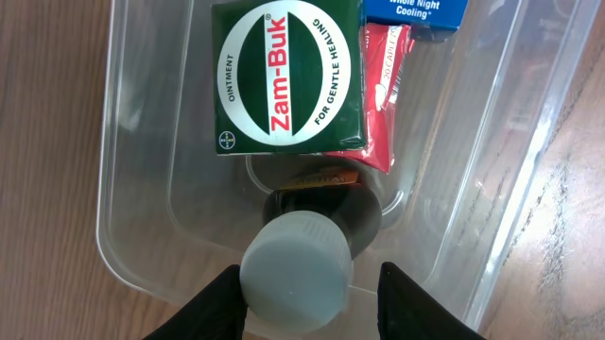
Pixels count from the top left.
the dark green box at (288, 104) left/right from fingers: Left 6 millimetres
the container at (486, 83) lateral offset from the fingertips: Right 101 millimetres
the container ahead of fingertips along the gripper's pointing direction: 102 millimetres
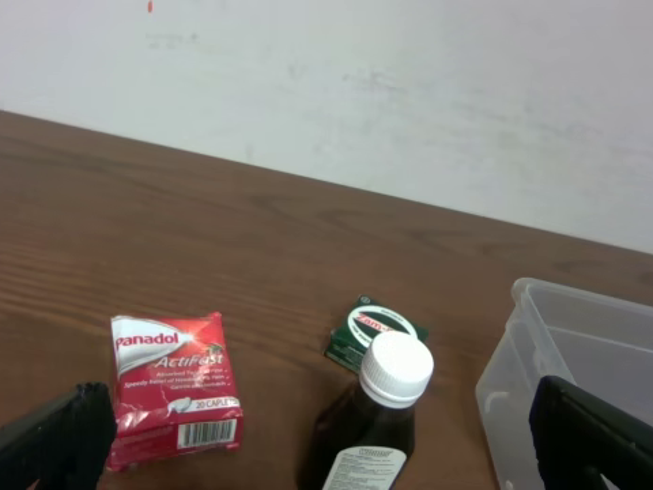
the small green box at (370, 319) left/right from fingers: Right 46 millimetres
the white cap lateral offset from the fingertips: Right 38 millimetres
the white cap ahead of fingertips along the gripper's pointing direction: 82 millimetres
